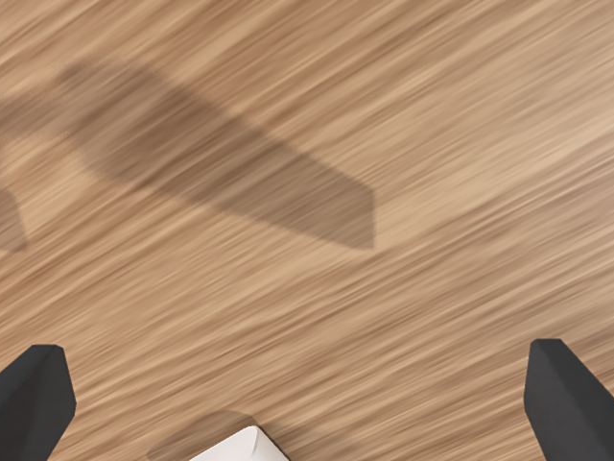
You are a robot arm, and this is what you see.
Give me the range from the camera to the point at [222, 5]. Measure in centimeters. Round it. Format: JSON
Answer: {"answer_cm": 14}
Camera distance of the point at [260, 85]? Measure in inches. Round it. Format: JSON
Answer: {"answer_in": 6}
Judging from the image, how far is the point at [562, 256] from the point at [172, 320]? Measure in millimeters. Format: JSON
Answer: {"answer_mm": 117}
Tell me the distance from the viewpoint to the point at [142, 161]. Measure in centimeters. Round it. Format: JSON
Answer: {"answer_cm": 15}
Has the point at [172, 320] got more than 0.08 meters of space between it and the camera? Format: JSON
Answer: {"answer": true}
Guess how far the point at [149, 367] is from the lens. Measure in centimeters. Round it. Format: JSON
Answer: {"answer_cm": 18}
